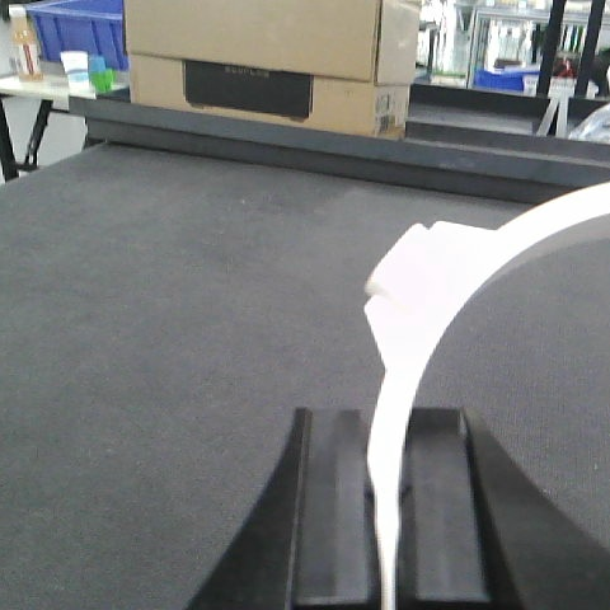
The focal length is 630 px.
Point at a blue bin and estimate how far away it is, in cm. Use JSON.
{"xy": [87, 26], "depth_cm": 171.3}
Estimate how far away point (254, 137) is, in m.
1.092
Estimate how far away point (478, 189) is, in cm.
102.7
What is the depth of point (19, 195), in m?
0.965
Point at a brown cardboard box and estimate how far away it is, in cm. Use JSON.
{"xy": [338, 38], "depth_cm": 100.8}
